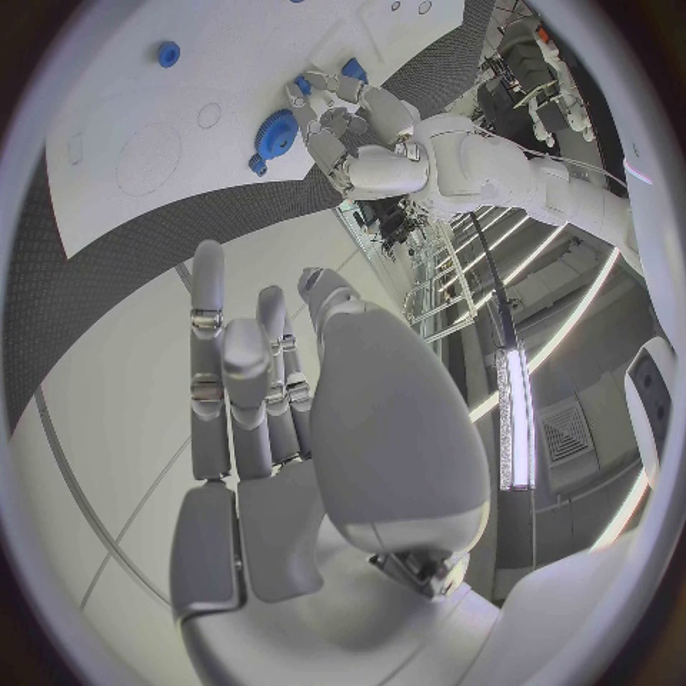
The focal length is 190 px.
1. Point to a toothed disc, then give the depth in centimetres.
(273, 136), 18 centimeters
